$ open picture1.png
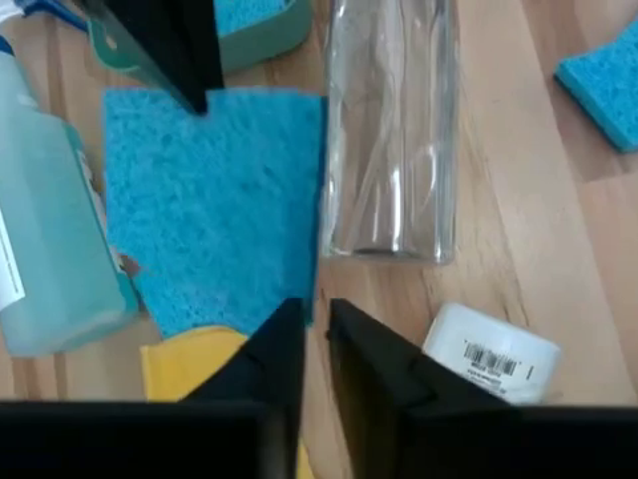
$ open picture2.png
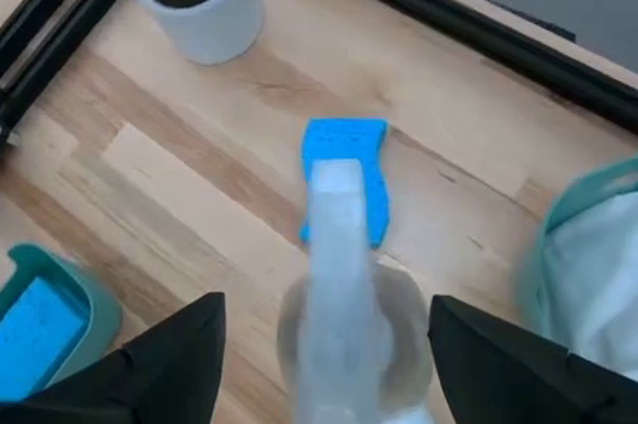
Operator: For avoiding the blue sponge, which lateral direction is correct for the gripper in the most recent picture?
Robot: right
